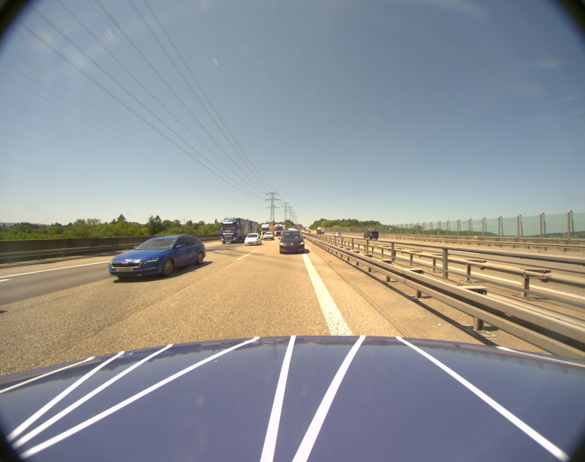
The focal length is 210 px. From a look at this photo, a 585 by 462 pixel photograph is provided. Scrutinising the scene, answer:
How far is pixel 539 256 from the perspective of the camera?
16.0 meters

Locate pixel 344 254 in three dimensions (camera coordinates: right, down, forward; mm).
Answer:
(2065, 841, 8303)

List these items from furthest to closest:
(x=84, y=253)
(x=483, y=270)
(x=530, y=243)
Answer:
1. (x=530, y=243)
2. (x=84, y=253)
3. (x=483, y=270)

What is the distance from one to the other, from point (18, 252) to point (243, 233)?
74.1 feet

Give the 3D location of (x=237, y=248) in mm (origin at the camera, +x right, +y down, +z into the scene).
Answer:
(-5796, 1595, 21189)

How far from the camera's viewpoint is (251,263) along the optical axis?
11.2m

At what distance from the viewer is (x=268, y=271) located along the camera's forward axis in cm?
854

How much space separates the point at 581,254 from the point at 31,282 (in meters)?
34.3

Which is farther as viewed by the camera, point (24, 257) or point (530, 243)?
point (530, 243)

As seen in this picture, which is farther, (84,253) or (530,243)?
(530,243)

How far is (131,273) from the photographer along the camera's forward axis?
6.53m

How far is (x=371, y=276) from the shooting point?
256 inches

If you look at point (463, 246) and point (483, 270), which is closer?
point (483, 270)

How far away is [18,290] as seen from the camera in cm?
665

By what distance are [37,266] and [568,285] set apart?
2156cm

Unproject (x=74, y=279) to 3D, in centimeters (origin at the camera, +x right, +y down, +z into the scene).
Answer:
(-857, 182, 802)

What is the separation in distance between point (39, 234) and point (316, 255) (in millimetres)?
117767

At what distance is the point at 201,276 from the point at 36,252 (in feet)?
45.9

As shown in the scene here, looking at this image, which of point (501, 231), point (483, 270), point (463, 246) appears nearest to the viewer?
point (483, 270)

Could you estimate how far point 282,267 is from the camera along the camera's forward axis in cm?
948

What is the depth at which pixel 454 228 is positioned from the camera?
102 ft

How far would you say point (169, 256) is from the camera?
7.75m

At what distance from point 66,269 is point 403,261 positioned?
1748 centimetres
